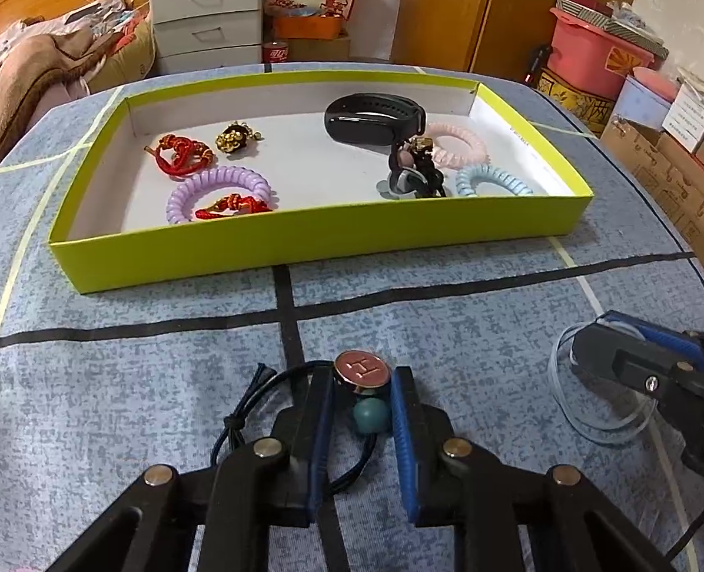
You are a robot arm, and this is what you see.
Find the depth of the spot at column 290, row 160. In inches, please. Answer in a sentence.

Seen from the camera, the spot at column 290, row 160 lies at a depth of 8.0 inches.

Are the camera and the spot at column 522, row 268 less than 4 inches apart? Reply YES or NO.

NO.

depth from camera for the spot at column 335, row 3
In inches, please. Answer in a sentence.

The distance between the lens and the spot at column 335, row 3 is 45.9 inches.

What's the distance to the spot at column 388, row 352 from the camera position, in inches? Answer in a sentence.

The distance from the camera to the spot at column 388, row 352 is 5.3 inches.

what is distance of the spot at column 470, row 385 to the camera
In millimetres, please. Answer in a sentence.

Looking through the camera, the spot at column 470, row 385 is about 130 millimetres away.

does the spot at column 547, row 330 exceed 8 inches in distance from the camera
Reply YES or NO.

NO.

